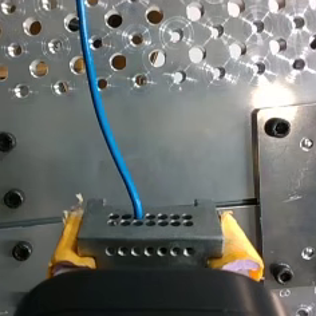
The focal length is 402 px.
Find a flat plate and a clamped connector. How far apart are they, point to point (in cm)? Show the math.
Flat plate: pixel (304, 191), depth ≈ 21.4 cm
Clamped connector: pixel (149, 232), depth ≈ 11.2 cm
Gap in the image plane ≈ 8.4 cm
Depth gap = 21.4 − 11.2 = 10.2 cm
Distance = √(gap in the image plane² + depth gap²) = √(8.4² + 10.2²) = 13.2 cm
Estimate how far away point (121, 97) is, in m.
0.206
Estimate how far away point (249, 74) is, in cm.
20.5
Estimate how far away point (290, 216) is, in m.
0.217
